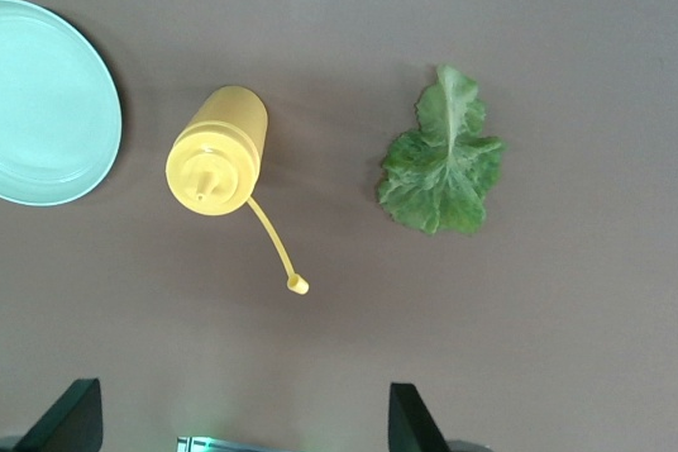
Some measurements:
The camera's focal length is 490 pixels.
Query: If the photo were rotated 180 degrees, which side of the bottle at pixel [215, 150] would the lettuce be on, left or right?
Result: Left
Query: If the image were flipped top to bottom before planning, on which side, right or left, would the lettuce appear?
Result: Right
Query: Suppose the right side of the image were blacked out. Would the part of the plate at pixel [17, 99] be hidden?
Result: No
